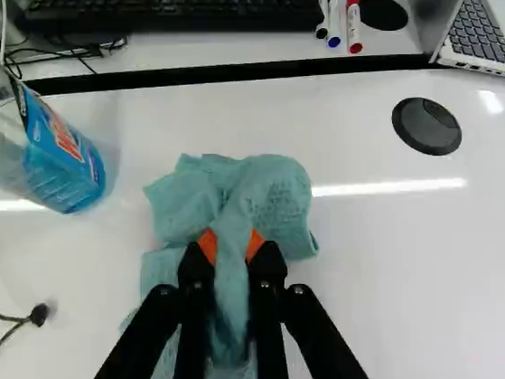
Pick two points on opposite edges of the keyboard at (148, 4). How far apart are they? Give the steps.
Real size ≈ 42.7 cm
Endpoints: (28, 6), (317, 2)
Apparent size = √((317 - 28)² + (6 - 2)²) = 289 px
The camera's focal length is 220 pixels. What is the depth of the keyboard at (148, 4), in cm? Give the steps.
Distance = focal length · real size / apparent size = 220 · 42.7 / 289 = 32.5 cm
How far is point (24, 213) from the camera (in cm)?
24.5
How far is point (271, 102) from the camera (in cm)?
29.4
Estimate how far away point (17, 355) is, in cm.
19.9
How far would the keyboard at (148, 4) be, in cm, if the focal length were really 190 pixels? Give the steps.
Distance = focal length · real size / apparent size = 190 · 42.7 / 289 = 28.1 cm
